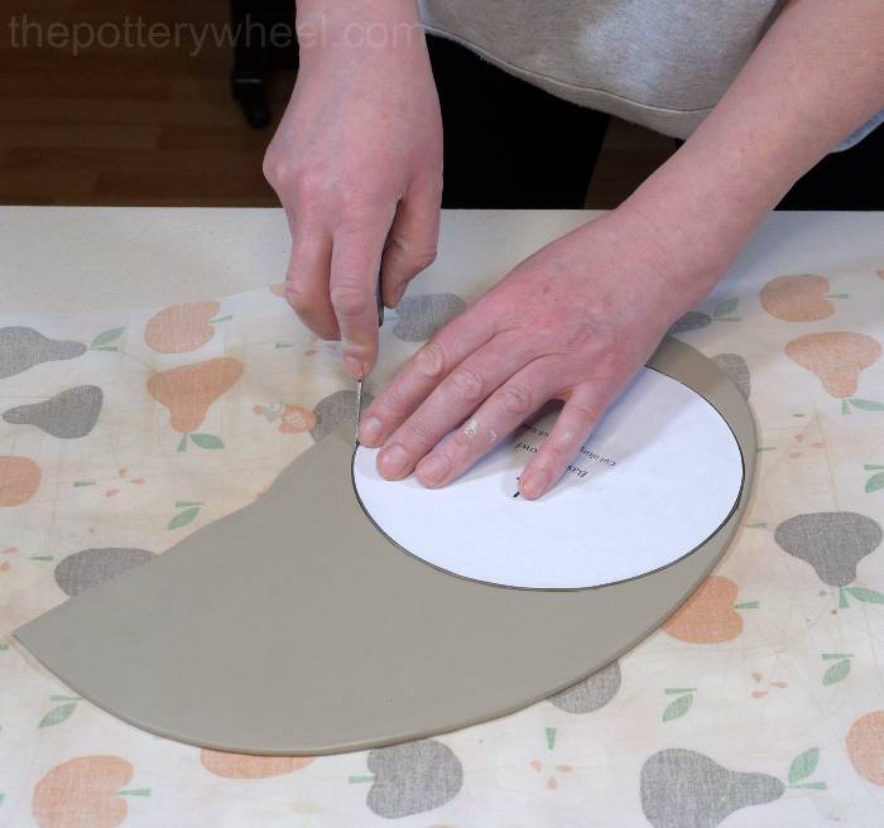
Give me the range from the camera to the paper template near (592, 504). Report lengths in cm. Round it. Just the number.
82

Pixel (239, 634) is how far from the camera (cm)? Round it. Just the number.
76

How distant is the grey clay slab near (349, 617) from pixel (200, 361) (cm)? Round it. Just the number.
20

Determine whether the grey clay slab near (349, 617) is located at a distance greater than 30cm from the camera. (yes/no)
yes

